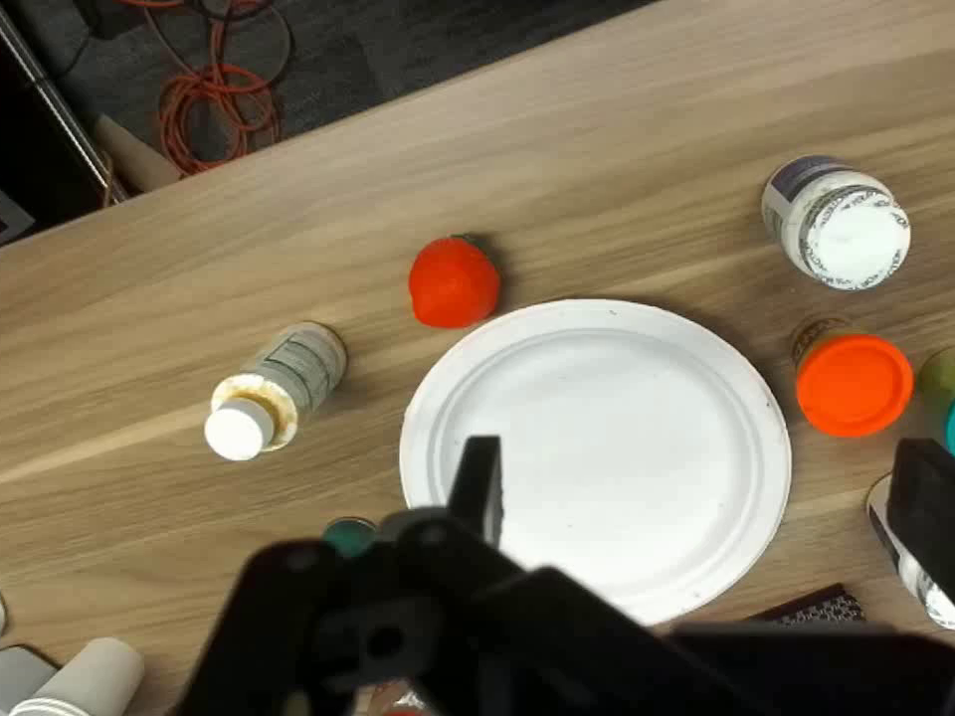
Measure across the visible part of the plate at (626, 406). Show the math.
Physical size ≈ 21.3 cm
Opposite edges: (439, 360), (776, 528)
Size in pixels = √((776 − 439)² + (528 − 360)²) = 377 px
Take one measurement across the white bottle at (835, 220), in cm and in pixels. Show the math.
Physical size ≈ 4.5 cm
Opposite edges: (809, 274), (859, 173)
Size in pixels = √((859 − 809)² + (274 − 173)²) = 113 px
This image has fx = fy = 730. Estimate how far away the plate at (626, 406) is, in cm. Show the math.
Depth = focal length × physical size / size in pixels = 730 × 21.3 / 377 = 41.2 cm
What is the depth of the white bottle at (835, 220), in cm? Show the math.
Depth = focal length × physical size / size in pixels = 730 × 4.5 / 113 = 29.1 cm
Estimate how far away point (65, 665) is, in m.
0.53
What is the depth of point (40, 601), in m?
0.51
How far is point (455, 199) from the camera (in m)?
0.37
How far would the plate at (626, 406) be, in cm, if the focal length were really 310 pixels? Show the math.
Depth = focal length × physical size / size in pixels = 310 × 21.3 / 377 = 17.5 cm
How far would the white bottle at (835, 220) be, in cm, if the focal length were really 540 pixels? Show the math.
Depth = focal length × physical size / size in pixels = 540 × 4.5 / 113 = 21.5 cm
